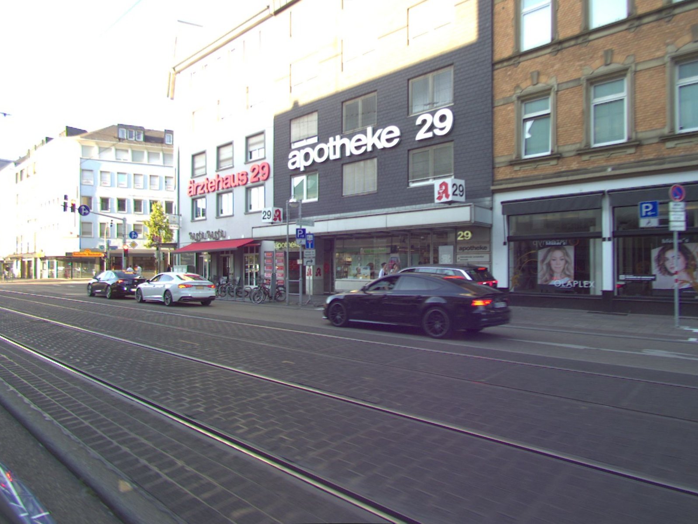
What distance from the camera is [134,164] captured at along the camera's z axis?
54356 millimetres

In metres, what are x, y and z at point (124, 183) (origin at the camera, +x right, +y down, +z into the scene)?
(-27.83, -9.51, 54.11)

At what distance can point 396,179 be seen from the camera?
1929cm

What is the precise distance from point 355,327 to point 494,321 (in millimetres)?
3558

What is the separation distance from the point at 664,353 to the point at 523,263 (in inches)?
413

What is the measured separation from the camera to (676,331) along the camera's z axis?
34.5 feet

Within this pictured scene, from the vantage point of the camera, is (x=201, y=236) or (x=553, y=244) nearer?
(x=553, y=244)

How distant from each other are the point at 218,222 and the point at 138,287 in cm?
1052

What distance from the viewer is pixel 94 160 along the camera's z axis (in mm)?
52488

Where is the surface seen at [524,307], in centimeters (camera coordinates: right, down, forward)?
(362, 91, 899)

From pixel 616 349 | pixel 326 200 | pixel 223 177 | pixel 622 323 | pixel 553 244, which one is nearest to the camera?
pixel 616 349

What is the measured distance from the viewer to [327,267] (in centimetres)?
2524

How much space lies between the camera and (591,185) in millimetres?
14229

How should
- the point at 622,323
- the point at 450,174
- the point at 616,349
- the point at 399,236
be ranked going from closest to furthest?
the point at 616,349 < the point at 622,323 < the point at 450,174 < the point at 399,236

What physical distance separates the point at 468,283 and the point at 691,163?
338 inches

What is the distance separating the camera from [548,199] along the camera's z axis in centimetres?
1497

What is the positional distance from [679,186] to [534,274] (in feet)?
23.1

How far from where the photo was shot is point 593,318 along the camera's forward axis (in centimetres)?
1278

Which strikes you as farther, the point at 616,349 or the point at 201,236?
the point at 201,236

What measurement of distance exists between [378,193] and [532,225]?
22.2ft

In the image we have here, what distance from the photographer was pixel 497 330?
8.40 metres

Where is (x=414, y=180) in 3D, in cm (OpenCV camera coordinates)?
(284, -345, 1884)
